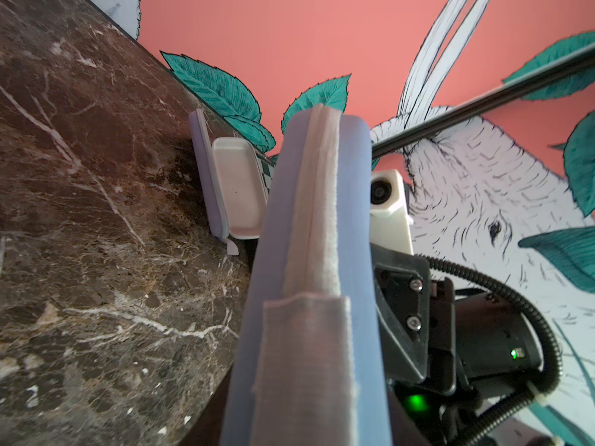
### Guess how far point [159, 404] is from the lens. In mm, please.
85 mm

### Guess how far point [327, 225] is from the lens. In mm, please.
76 mm

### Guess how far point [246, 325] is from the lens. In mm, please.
67 mm

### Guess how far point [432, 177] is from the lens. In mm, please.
734 mm

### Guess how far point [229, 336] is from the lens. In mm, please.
355 mm

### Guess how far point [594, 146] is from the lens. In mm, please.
588 mm

